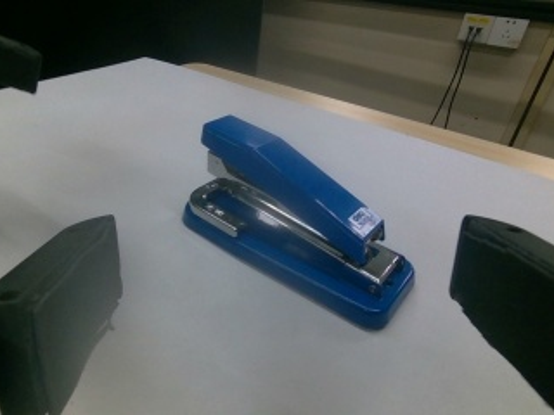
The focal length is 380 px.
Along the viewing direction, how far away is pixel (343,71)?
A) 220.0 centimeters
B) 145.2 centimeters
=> B)
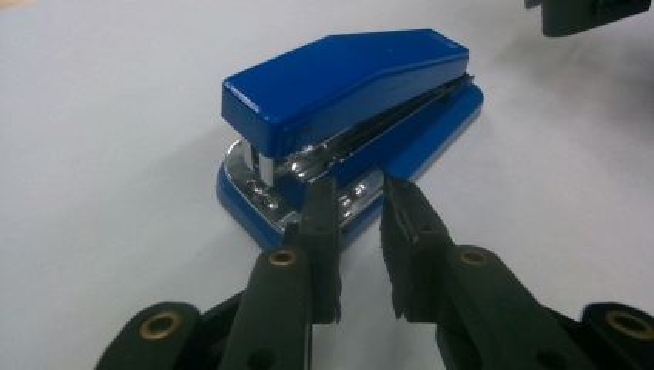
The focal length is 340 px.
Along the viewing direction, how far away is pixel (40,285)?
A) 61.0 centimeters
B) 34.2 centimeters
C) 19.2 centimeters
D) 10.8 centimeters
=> D)
